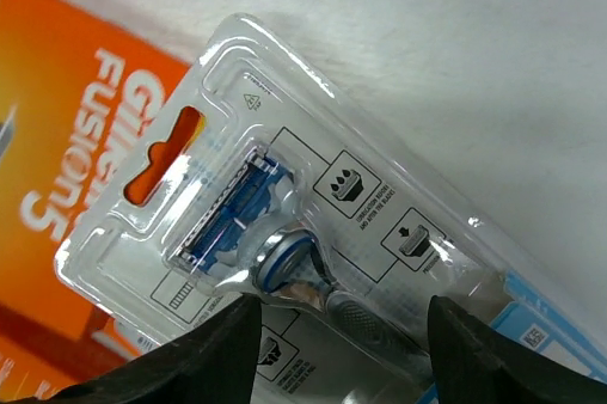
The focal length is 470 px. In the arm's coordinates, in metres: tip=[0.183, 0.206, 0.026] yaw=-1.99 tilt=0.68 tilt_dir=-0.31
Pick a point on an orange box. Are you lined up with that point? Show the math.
Orange box: at (65, 89)
Spot straight below the gripper: (336, 298)
Error right in the picture ≈ -0.084 m
Error up in the picture ≈ 0.064 m
Picture right, in the arm's axes = (cos(yaw), sin(yaw)) = (cos(-1.99), sin(-1.99)) = (-0.407, -0.913)
Picture up, in the arm's axes = (-sin(yaw), cos(yaw)) = (0.913, -0.407)
Move = error right × picture right + error up × picture up = -0.084 × (-0.407, -0.913) + 0.064 × (0.913, -0.407) = (0.093, 0.051) m
Goal = tip + move = (0.183, 0.206) + (0.093, 0.051) = (0.276, 0.257) m
Distance to move = √(0.093² + 0.051²) = 0.106 m
Lined up (within 0.02 m)? 0.106 ≥ 0.02, so no
